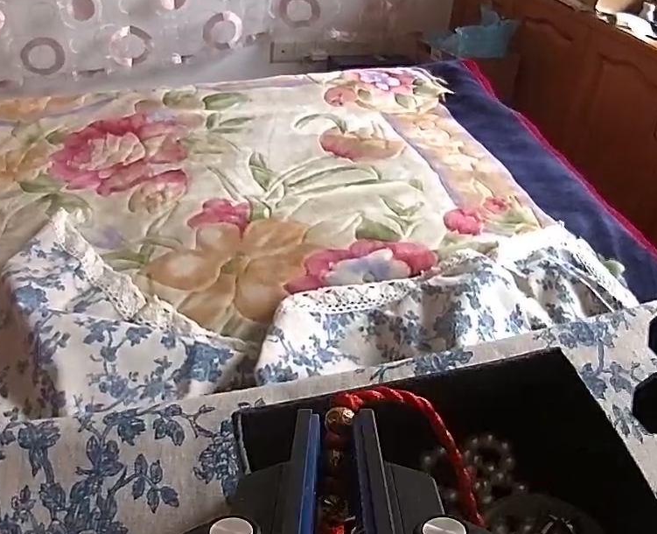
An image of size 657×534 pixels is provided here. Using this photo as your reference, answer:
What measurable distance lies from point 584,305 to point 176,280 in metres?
0.561

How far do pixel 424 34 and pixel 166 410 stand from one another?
207.3 centimetres

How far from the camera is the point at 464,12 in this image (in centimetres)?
196.7

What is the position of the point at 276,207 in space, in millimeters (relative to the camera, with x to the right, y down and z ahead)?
(-82, -93, 842)

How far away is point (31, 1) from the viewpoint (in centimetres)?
147.0

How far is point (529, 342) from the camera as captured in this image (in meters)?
0.272

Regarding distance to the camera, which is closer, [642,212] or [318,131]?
[318,131]

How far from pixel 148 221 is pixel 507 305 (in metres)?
0.532

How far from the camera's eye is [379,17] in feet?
6.336

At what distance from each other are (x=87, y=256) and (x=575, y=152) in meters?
1.494

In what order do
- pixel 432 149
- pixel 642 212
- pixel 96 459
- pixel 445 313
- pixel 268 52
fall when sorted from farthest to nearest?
1. pixel 268 52
2. pixel 642 212
3. pixel 432 149
4. pixel 445 313
5. pixel 96 459

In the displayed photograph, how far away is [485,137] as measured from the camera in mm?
1123

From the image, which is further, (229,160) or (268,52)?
(268,52)

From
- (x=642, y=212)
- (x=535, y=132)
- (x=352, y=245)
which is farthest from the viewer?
(x=642, y=212)

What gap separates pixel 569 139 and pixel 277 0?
1141mm

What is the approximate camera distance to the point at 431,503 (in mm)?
86

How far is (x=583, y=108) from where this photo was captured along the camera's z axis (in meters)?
1.526

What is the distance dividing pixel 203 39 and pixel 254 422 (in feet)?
6.269

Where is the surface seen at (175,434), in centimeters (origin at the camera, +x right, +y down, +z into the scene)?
(-6.6, 7.1, 21.6)

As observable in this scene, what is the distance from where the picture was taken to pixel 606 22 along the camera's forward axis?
4.408 feet

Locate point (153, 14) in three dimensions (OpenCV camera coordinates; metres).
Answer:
(-0.614, -0.892, 1.678)

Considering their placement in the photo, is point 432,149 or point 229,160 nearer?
point 229,160

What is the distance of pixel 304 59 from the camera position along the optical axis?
198.7 cm
